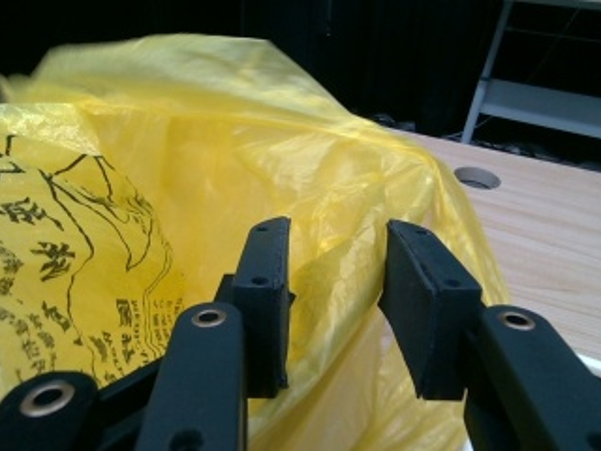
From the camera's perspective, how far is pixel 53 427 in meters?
0.05

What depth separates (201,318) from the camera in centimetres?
6.9

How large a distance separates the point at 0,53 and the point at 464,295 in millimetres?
1368

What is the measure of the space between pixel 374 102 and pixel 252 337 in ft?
7.26

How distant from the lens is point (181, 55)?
0.565 feet

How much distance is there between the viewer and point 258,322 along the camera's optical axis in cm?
7.3

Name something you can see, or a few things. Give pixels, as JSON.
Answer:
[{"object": "bag", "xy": [25, 233]}]

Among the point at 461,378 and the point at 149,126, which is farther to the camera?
the point at 149,126

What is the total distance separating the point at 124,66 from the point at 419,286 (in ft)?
0.53

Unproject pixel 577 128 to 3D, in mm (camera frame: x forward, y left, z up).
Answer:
(1593, -1092, 381)

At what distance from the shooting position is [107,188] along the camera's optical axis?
0.17m

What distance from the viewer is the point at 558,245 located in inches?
13.91

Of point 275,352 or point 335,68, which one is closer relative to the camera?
point 275,352

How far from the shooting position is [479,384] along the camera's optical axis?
67 mm

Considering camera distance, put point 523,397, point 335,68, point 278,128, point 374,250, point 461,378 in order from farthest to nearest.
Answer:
point 335,68 → point 278,128 → point 374,250 → point 461,378 → point 523,397

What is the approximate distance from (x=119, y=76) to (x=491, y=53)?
1710mm

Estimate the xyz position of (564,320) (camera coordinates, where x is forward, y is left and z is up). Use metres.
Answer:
(0.284, -0.185, -0.067)

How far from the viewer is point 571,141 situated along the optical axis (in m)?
1.84
